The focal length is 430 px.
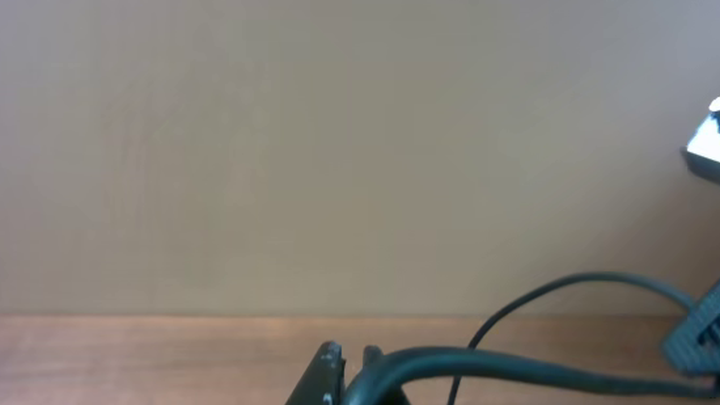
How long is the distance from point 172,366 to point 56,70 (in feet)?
1.271

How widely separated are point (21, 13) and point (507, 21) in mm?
551

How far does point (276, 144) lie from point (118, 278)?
302 millimetres

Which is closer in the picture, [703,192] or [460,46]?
[460,46]

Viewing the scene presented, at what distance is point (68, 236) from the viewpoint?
21.76 inches

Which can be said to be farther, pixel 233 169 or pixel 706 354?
pixel 233 169

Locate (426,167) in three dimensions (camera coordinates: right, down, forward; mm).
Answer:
(95, -51, 617)

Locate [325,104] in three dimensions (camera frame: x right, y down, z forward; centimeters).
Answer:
(-4.5, -12.5, 54.6)

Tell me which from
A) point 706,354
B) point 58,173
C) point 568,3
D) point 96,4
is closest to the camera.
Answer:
point 706,354

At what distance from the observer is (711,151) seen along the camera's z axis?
0.221 metres

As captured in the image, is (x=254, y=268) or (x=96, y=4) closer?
(x=96, y=4)

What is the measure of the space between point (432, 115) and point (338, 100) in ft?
0.433

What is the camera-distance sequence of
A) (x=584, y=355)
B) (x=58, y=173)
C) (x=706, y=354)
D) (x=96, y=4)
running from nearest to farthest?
(x=706, y=354) < (x=96, y=4) < (x=58, y=173) < (x=584, y=355)

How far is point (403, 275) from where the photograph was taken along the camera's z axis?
697mm

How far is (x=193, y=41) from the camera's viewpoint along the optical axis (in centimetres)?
48.1

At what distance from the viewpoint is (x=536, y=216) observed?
69.8 centimetres

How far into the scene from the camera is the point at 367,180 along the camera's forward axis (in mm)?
607

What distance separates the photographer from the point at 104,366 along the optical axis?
538mm

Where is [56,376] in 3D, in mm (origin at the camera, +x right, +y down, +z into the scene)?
(-379, 217, 512)

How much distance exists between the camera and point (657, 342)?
0.794 m

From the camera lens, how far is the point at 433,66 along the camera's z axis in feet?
1.815

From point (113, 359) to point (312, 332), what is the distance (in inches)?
10.92

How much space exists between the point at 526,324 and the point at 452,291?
16.9 centimetres
